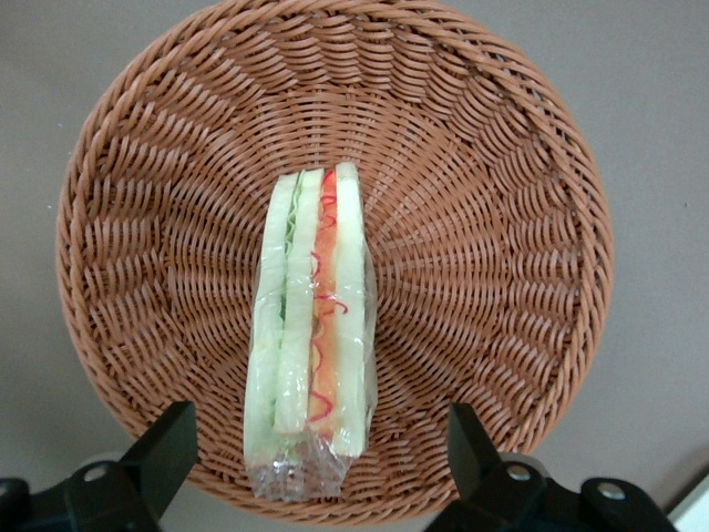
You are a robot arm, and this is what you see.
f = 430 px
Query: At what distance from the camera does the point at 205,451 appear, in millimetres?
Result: ~262mm
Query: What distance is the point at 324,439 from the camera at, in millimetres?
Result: ~165mm
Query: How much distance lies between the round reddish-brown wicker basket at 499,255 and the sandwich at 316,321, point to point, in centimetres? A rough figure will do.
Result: ~13cm
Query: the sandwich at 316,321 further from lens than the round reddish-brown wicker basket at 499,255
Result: No
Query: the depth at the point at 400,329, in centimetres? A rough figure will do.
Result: ~27cm
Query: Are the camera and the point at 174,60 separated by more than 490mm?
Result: No
